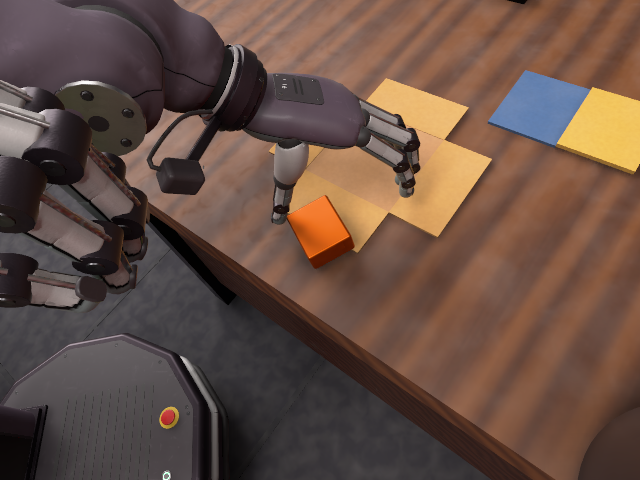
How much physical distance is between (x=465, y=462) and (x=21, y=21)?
1.207m

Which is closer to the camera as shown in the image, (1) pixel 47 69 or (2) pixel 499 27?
(1) pixel 47 69

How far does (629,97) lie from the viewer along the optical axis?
0.504 meters

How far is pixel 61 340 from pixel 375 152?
1.465 meters

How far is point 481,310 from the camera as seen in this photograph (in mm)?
407

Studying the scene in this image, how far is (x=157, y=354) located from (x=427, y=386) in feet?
2.882

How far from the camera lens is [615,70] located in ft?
1.731

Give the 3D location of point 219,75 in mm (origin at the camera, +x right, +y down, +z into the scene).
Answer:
(-71, -116, 303)

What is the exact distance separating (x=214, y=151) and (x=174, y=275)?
1.025m

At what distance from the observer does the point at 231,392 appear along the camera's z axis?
126.1cm

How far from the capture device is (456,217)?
46.1 cm

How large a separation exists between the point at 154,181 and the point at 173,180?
0.320 metres

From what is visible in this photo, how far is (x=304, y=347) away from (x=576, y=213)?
971 millimetres

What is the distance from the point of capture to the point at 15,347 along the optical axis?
1.455 meters

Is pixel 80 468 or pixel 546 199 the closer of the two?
pixel 546 199

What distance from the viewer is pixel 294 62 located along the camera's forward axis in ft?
2.083

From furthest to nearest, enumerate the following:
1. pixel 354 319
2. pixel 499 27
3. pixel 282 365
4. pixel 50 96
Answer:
pixel 282 365, pixel 499 27, pixel 354 319, pixel 50 96

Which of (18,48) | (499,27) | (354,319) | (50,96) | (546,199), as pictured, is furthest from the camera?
(499,27)

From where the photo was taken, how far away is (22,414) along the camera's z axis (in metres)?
0.998

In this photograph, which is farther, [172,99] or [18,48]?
[172,99]

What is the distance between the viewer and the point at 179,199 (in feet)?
1.764

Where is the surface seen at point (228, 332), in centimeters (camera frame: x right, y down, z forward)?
(-28.8, 29.1, 135.7)

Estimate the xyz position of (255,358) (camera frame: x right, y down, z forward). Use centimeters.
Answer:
(-19.5, 35.8, 130.0)
